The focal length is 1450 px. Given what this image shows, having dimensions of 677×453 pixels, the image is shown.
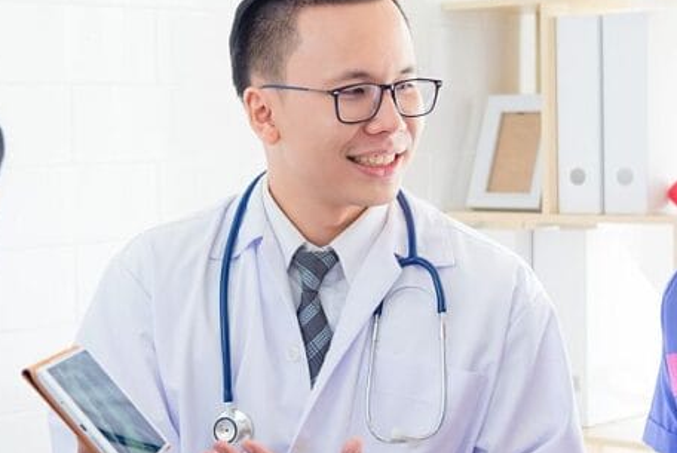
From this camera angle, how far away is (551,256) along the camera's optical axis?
12.7 feet

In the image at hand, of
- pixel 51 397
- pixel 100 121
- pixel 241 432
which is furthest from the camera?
pixel 100 121

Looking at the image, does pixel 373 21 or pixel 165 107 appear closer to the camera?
pixel 373 21

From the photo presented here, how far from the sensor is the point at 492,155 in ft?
12.2

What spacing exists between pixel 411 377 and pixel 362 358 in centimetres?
8

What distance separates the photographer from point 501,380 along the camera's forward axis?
213cm

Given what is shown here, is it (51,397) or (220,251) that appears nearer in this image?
(51,397)

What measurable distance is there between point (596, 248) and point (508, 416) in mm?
1804

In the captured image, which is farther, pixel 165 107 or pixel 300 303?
pixel 165 107

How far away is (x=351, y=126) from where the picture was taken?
2150 millimetres

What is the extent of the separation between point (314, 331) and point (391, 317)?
0.39ft

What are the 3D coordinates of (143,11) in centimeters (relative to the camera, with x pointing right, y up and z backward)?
(-41, 45, -301)

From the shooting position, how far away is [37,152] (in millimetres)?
2817

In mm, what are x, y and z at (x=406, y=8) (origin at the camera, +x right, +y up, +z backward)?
(167, 541, -3595)

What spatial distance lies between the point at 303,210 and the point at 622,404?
5.68ft

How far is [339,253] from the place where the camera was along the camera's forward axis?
2.18 metres

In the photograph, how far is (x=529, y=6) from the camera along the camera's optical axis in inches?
140

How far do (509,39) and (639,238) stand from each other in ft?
2.10

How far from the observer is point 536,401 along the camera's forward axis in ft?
6.96

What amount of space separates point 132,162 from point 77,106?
7.2 inches

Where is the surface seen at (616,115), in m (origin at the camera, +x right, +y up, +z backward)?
(0.64, 0.26, -3.37)

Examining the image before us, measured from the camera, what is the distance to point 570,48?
11.2 feet

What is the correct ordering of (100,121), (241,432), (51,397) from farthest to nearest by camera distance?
1. (100,121)
2. (241,432)
3. (51,397)
